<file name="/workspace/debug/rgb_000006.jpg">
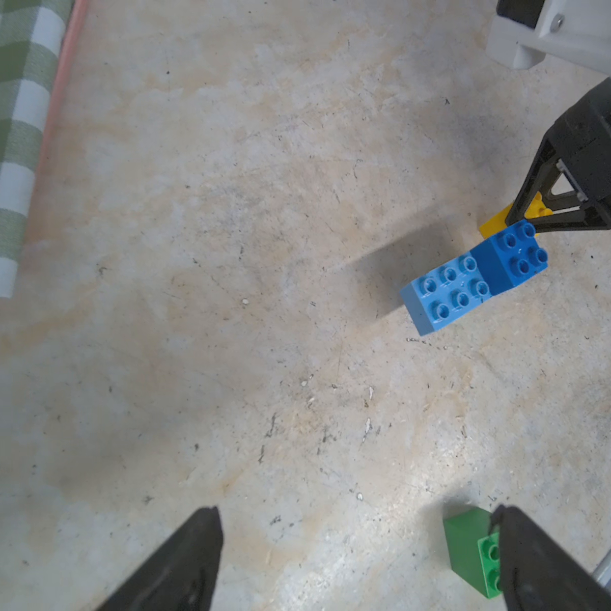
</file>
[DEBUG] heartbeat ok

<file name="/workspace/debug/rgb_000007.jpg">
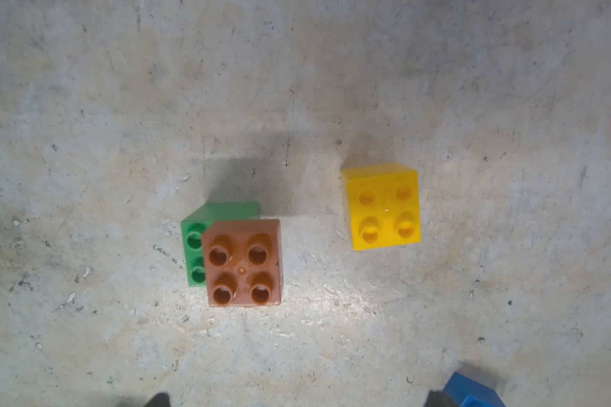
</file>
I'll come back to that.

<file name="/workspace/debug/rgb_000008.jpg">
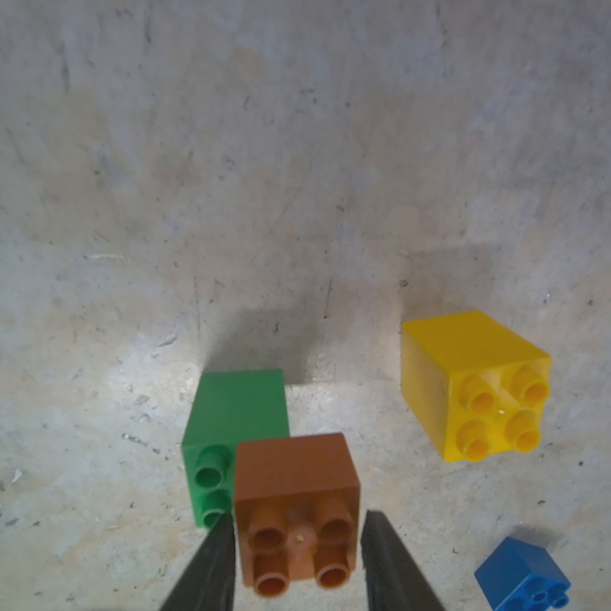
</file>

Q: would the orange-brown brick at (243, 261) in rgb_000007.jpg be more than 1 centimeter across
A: yes
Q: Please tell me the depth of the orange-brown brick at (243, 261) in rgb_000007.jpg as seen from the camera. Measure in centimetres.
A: Roughly 13.7 centimeters.
